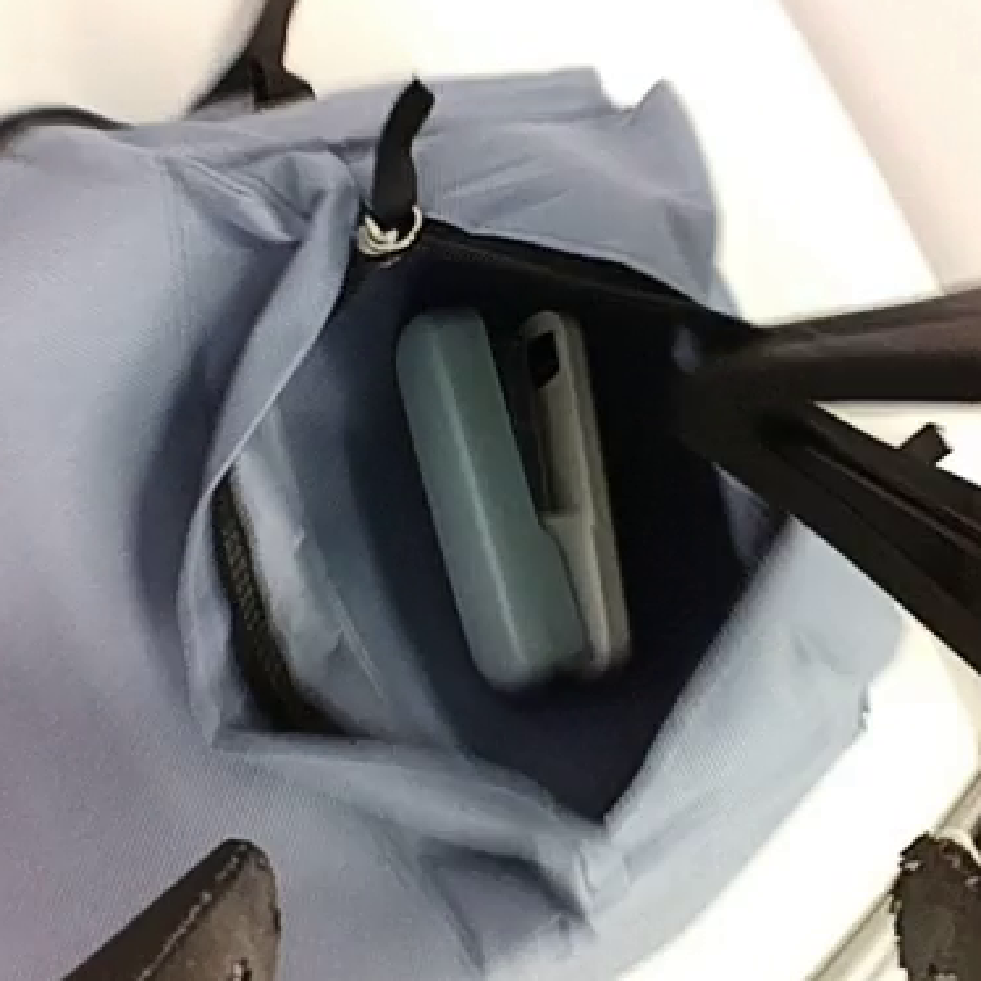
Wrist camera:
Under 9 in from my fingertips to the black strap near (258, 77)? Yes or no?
no
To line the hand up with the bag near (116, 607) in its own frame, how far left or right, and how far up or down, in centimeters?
left: 11.8 cm, down: 3.3 cm
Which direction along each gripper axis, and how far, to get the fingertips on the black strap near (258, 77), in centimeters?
left: 15.6 cm, up: 7.7 cm, forward: 33.4 cm
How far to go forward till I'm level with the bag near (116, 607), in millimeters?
93 mm
